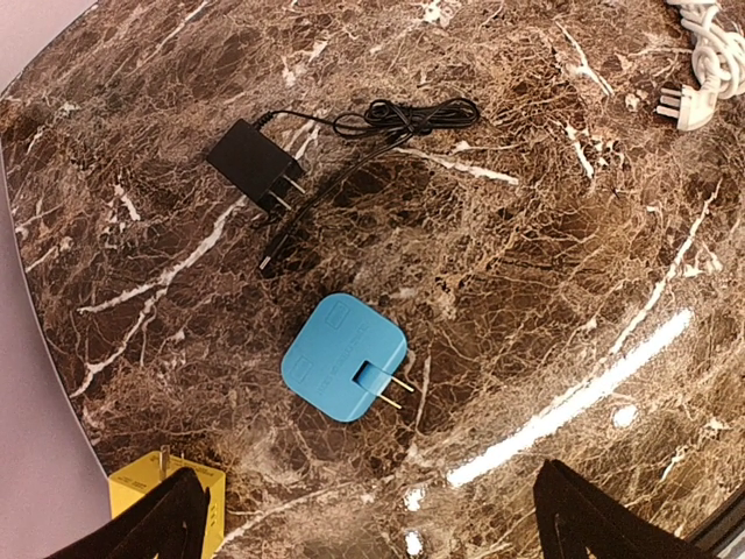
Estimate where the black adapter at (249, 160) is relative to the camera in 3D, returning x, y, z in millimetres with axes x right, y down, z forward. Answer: (-67, -71, 222)
